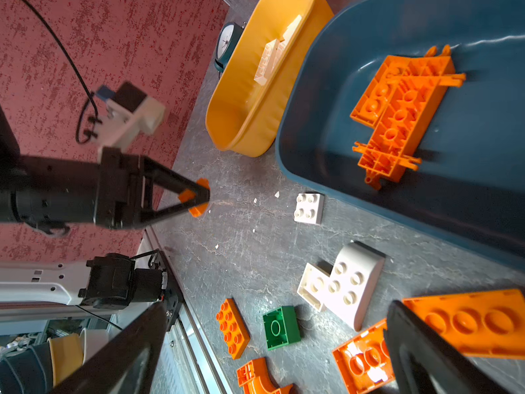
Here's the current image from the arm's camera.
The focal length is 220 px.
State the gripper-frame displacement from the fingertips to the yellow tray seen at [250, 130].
left 3 centimetres / up 2 centimetres / forward 25 centimetres
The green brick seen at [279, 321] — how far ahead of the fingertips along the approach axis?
9 centimetres
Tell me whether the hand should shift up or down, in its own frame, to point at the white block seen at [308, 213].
down
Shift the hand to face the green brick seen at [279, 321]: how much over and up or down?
right 1 centimetre / down 13 centimetres
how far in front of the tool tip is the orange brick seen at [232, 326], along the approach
13 centimetres
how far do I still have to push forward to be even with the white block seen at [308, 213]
15 centimetres
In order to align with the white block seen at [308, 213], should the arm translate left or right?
right
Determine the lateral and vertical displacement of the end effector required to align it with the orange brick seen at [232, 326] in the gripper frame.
left 5 centimetres / down 19 centimetres
